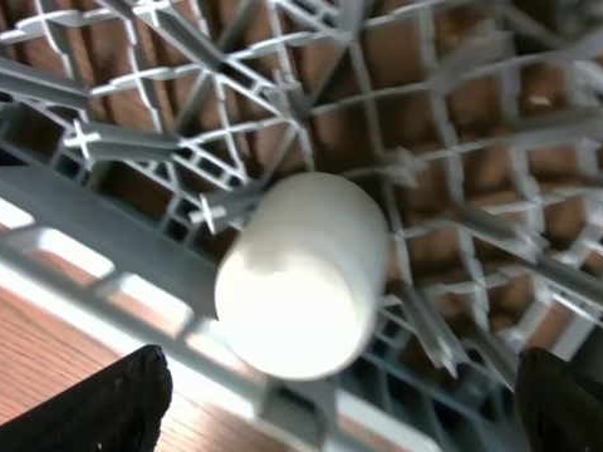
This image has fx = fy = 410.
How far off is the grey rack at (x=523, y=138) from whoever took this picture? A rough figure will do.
21cm
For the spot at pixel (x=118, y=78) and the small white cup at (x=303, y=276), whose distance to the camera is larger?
the spot at pixel (x=118, y=78)
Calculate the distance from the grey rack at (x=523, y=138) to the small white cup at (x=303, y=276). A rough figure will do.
16cm
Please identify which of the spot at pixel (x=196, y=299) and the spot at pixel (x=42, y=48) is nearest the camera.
the spot at pixel (x=196, y=299)
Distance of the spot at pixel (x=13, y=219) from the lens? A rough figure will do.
18cm
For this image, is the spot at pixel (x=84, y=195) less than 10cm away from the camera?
no
